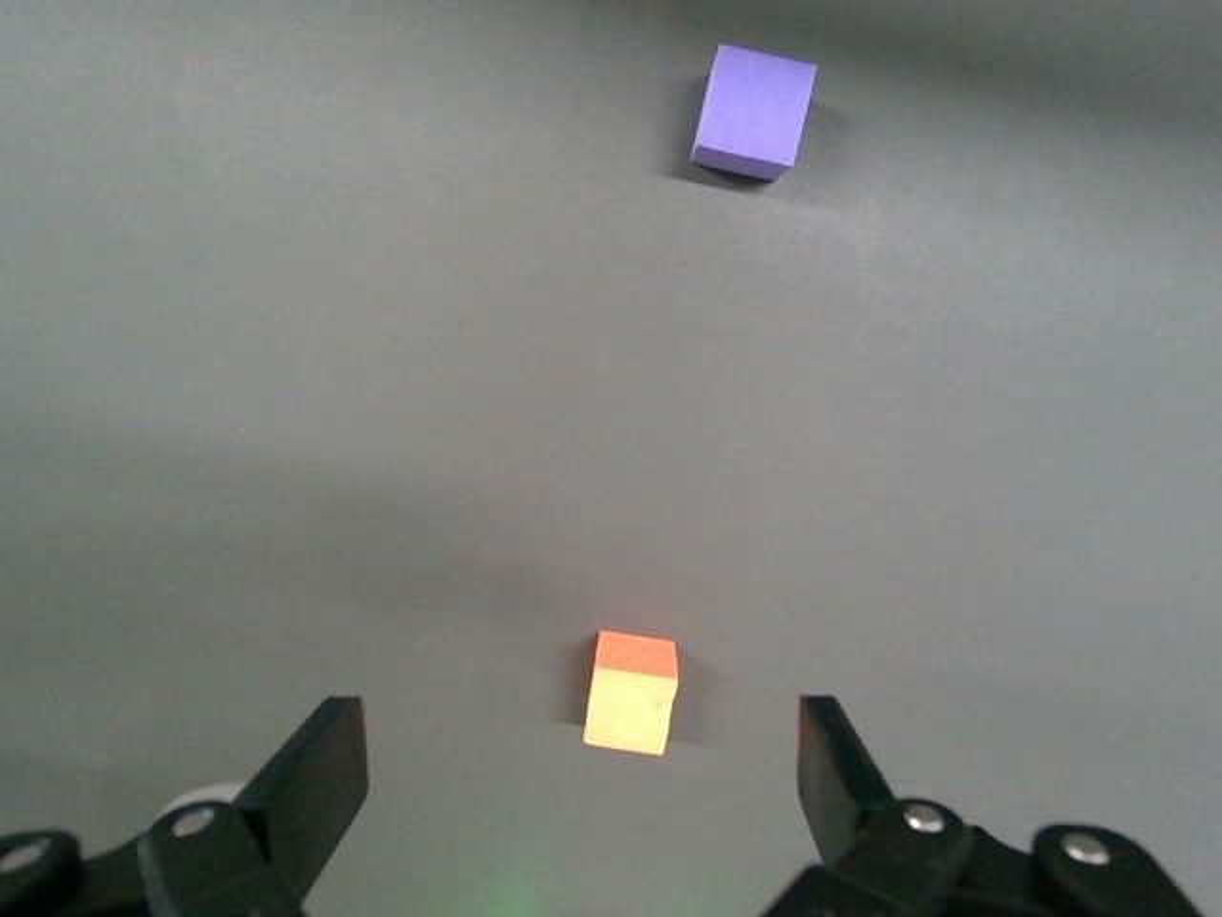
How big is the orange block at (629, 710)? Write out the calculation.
Real size: about 8.3 cm
Opposite edges: (624, 750), (641, 637)
Size in the image = sqrt((641 - 624)^2 + (750 - 637)^2) = 114 px
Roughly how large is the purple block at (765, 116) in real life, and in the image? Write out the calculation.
Real size: about 6.1 cm
Opposite edges: (705, 103), (802, 124)
Size in the image = sqrt((802 - 705)^2 + (124 - 103)^2) = 99 px
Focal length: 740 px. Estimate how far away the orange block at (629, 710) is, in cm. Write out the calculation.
Depth = focal length * real size / size in the image = 740 * 8.3 / 114 = 53.9 cm
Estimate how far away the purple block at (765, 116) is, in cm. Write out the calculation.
Depth = focal length * real size / size in the image = 740 * 6.1 / 99 = 45.6 cm
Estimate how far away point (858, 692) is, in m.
0.58
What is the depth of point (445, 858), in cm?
62.5
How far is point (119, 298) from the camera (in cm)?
53.9
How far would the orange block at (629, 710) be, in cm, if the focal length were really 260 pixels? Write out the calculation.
Depth = focal length * real size / size in the image = 260 * 8.3 / 114 = 18.9 cm
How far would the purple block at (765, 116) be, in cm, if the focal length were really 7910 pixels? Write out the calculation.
Depth = focal length * real size / size in the image = 7910 * 6.1 / 99 = 487.4 cm
